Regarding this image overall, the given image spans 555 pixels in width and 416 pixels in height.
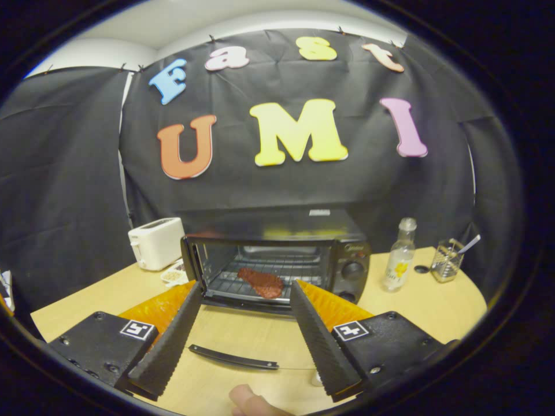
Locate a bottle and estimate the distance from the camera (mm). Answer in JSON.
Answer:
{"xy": [400, 253], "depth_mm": 317}

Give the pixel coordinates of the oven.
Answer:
(277, 253)

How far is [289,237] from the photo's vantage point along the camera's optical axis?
291 millimetres

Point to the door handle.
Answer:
(232, 357)

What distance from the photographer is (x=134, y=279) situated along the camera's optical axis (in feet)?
1.353

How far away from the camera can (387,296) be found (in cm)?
32.1

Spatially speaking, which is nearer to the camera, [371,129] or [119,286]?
[119,286]

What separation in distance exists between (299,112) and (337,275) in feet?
2.052

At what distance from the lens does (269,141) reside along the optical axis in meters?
0.643

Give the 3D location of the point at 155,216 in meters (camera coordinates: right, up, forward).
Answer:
(-0.578, -0.047, 0.746)

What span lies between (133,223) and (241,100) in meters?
0.883

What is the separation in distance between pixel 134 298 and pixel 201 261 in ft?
0.838

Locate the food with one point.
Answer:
[261,282]

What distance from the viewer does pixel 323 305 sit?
4.08 inches

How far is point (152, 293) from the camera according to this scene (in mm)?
355

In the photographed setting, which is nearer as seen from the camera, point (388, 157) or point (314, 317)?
point (314, 317)

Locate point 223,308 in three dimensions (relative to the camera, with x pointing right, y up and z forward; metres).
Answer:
(-0.105, -0.245, 0.329)

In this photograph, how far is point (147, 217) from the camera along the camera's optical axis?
2.463 feet

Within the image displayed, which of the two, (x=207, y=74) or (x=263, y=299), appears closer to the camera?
(x=263, y=299)

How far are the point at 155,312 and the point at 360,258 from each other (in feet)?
0.881

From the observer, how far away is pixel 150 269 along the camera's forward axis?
47.6 centimetres

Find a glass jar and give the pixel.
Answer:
(447, 260)
